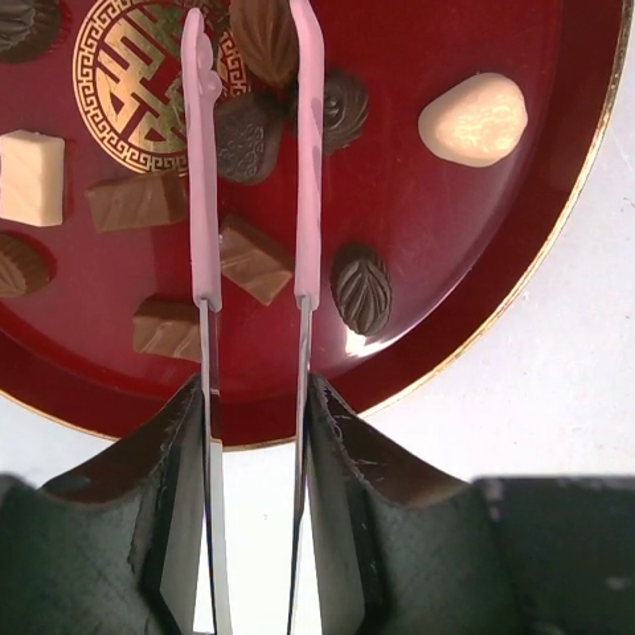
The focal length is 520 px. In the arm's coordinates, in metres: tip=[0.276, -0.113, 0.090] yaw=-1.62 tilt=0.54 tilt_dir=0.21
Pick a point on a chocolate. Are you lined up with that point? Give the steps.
Chocolate: at (254, 261)
Spot straight below the gripper: (286, 299)
Offset right in the picture ≈ -0.011 m
Offset up in the picture ≈ 0.020 m
Picture right, in the arm's axes = (cos(yaw), sin(yaw)) = (cos(-1.62), sin(-1.62)) = (-0.049, -0.999)
Picture up, in the arm's axes = (-sin(yaw), cos(yaw)) = (0.999, -0.049)
Move = offset right × picture right + offset up × picture up = -0.011 × (-0.049, -0.999) + 0.020 × (0.999, -0.049) = (0.021, 0.010) m
Goal = tip + move = (0.276, -0.113) + (0.021, 0.010) = (0.297, -0.103) m
Length of the move = √(0.021² + 0.010²) = 0.023 m
Lined up (within 0.02 m)? 0.023 ≥ 0.02, so no
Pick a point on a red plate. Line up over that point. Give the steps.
Red plate: at (449, 225)
Spot straight below the gripper: (286, 299)
Offset right in the picture ≈ 0.062 m
Offset up in the picture ≈ 0.033 m
Picture right, in the arm's axes = (cos(yaw), sin(yaw)) = (cos(-1.62), sin(-1.62)) = (-0.049, -0.999)
Picture up, in the arm's axes = (-sin(yaw), cos(yaw)) = (0.999, -0.049)
Move = offset right × picture right + offset up × picture up = 0.062 × (-0.049, -0.999) + 0.033 × (0.999, -0.049) = (0.030, -0.064) m
Goal = tip + move = (0.276, -0.113) + (0.030, -0.064) = (0.306, -0.177) m
Length of the move = √(0.030² + (-0.064)²) = 0.071 m
Lined up already (within 0.02 m)? 0.071 ≥ 0.02, so no
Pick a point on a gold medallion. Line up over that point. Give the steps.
Gold medallion: at (128, 82)
Spot straight below the gripper: (286, 299)
Offset right in the picture ≈ -0.061 m
Offset up in the picture ≈ 0.085 m
Picture right, in the arm's axes = (cos(yaw), sin(yaw)) = (cos(-1.62), sin(-1.62)) = (-0.049, -0.999)
Picture up, in the arm's axes = (-sin(yaw), cos(yaw)) = (0.999, -0.049)
Move = offset right × picture right + offset up × picture up = -0.061 × (-0.049, -0.999) + 0.085 × (0.999, -0.049) = (0.088, 0.057) m
Goal = tip + move = (0.276, -0.113) + (0.088, 0.057) = (0.364, -0.056) m
Length of the move = √(0.088² + 0.057²) = 0.105 m
Lined up already (within 0.02 m)? 0.105 ≥ 0.02, so no
